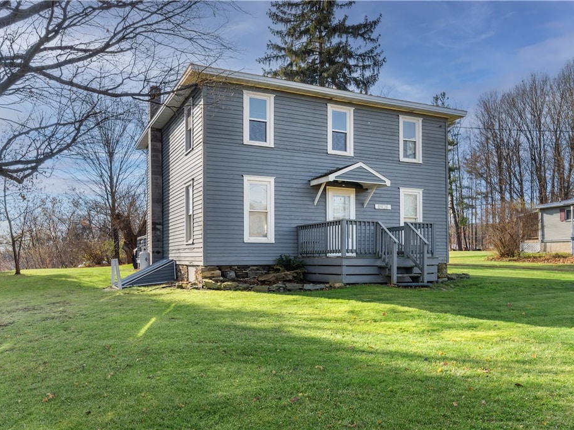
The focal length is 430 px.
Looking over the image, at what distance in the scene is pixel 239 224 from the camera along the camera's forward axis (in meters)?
12.5

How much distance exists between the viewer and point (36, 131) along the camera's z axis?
569cm

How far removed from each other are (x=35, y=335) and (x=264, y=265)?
705 centimetres

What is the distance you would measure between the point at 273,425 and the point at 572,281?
13765 mm

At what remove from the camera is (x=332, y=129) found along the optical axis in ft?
45.9

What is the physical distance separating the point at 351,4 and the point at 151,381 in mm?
26768

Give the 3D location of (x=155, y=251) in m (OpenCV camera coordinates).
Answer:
(-5.20, 1.44, 16.93)

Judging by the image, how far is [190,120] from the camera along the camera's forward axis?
13499 mm

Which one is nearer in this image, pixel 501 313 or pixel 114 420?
pixel 114 420

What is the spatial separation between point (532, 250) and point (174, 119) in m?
28.2

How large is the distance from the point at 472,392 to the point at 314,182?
32.3 ft

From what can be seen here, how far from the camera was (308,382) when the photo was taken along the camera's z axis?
4.17 meters

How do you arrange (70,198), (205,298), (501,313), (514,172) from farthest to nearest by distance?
(514,172) → (70,198) → (205,298) → (501,313)

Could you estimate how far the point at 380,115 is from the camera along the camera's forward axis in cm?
1474

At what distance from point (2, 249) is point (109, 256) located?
5921 millimetres

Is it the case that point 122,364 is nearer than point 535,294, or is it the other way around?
point 122,364

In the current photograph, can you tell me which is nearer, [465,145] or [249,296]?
[249,296]

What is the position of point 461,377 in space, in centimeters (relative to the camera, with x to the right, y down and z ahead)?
(175, 164, 427)

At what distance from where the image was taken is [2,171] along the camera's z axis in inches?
218

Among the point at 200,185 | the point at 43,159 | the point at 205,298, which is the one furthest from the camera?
the point at 200,185

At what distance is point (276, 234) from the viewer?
1294 cm

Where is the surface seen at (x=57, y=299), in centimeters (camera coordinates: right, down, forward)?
(-564, 208, 1051)

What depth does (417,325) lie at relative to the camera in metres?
6.74
